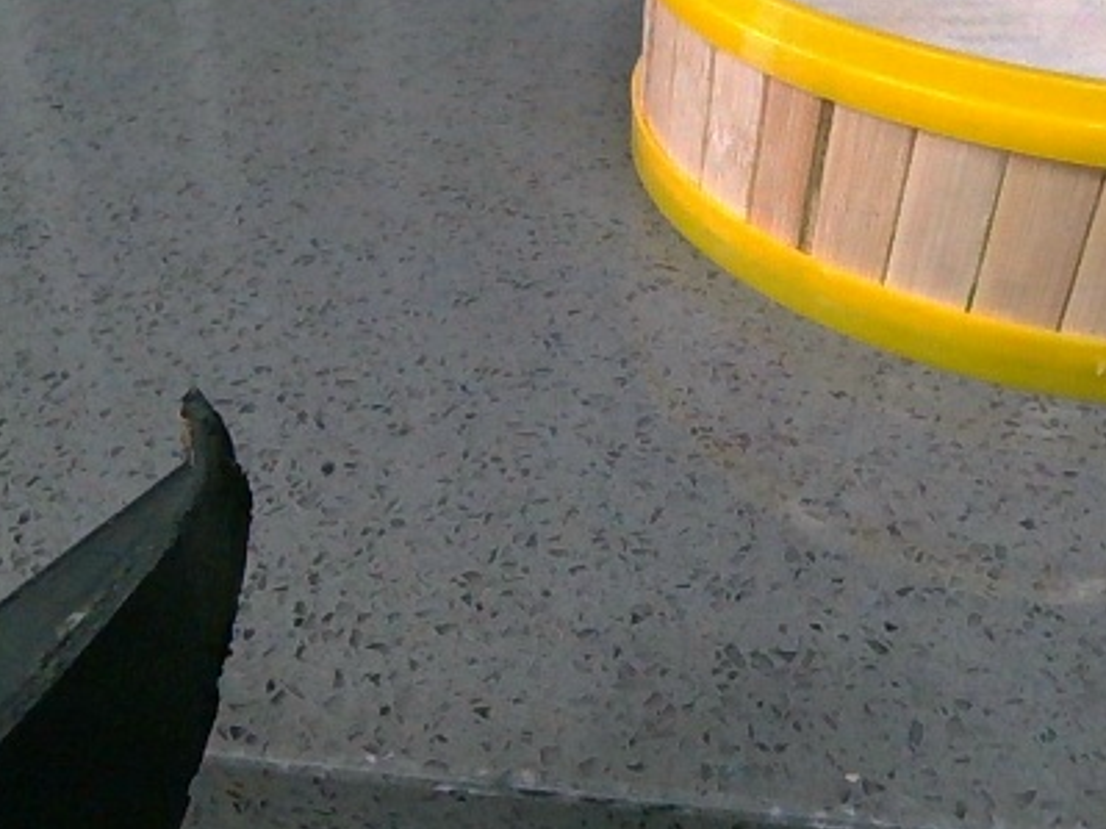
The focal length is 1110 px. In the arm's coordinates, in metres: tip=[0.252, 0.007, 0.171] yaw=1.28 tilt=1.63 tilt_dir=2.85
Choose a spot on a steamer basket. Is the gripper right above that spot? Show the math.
Steamer basket: at (999, 220)
Going straight down, the gripper lands: below the picture
Error right in the picture: about 0.068 m
Error up in the picture: about 0.110 m
Picture right, in the arm's axes = (cos(yaw), sin(yaw)) = (cos(1.28), sin(1.28)) = (0.287, 0.958)
Picture up, in the arm's axes = (-sin(yaw), cos(yaw)) = (-0.958, 0.287)
Move = error right * picture right + error up * picture up = 0.068 * (0.287, 0.958) + 0.110 * (-0.958, 0.287) = (-0.086, 0.097) m
Target = tip + move = (0.252, 0.007) + (-0.086, 0.097) = (0.166, 0.104) m
Length of the move = sqrt((-0.086)^2 + 0.097^2) = 0.130 m
Lined up (within 0.02 m)? 0.130 >= 0.02, so no
